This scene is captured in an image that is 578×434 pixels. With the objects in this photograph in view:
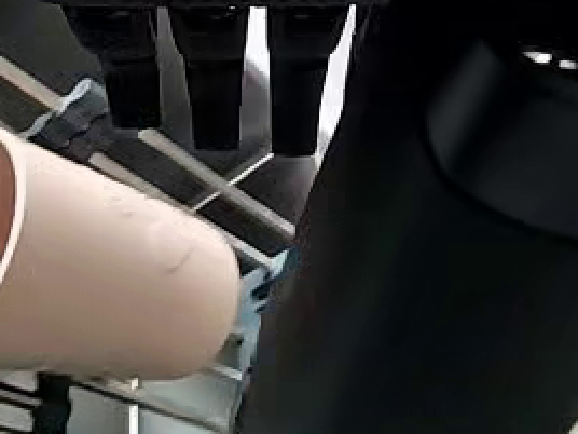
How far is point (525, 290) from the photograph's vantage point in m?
0.07

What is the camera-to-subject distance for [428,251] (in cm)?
7.1

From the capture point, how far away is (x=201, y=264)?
286 millimetres

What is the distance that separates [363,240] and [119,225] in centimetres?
19.6

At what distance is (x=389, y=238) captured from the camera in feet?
0.24

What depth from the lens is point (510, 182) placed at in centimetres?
6.4

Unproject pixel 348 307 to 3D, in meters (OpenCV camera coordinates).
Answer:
(0.007, 0.010, 0.079)

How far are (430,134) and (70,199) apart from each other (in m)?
0.20

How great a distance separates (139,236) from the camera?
0.863 ft

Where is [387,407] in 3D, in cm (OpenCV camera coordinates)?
(1.2, 2.3, 8.4)

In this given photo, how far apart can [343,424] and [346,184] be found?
3.2 centimetres

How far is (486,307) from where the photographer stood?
2.85 inches

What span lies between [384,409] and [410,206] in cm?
2.9

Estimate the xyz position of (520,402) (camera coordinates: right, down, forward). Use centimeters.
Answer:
(2.7, 2.1, 8.0)

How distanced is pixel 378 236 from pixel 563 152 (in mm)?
21

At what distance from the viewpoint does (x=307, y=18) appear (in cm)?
12.9

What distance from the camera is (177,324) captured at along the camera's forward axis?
0.28 metres
